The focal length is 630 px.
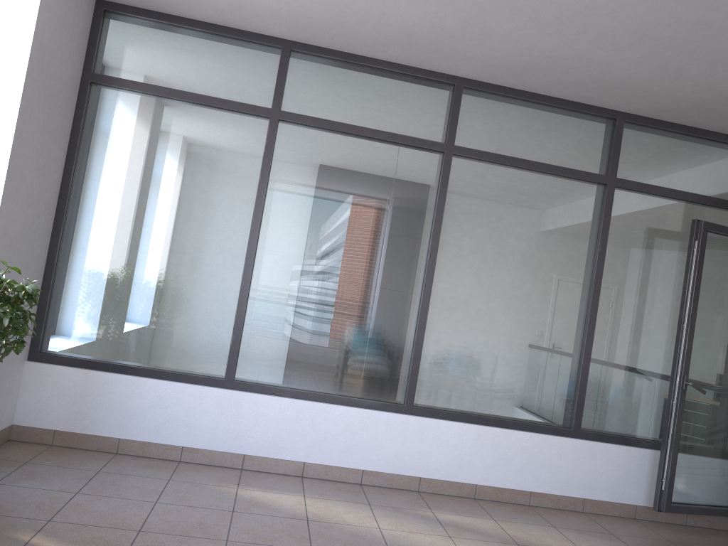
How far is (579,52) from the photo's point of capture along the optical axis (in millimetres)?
3794

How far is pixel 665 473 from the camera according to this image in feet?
14.0

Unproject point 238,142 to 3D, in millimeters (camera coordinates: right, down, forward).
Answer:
(-850, -883, 4269)

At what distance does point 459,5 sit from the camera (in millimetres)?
3465

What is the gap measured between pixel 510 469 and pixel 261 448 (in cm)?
172

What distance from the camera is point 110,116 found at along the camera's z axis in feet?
13.6

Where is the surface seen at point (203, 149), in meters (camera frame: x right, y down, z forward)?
(-1.08, -0.83, 4.24)

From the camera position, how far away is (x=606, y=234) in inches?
180

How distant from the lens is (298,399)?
13.9 ft

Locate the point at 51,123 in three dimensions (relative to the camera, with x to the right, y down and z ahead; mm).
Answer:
(-1868, -895, 3769)

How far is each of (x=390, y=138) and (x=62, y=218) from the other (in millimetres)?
2232

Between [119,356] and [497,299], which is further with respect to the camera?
[497,299]

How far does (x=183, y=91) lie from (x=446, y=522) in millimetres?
3217

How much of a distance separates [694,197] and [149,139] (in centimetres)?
392

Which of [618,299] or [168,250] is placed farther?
[618,299]

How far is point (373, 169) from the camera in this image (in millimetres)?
4386

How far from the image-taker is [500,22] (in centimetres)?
358

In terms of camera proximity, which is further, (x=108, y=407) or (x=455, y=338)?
(x=455, y=338)

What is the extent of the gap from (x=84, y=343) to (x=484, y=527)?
2768 millimetres

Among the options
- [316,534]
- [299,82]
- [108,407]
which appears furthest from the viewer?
[299,82]

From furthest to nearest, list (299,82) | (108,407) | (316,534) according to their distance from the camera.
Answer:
(299,82) > (108,407) > (316,534)

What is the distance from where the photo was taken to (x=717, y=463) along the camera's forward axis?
4.43m

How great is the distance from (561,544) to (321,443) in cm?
159
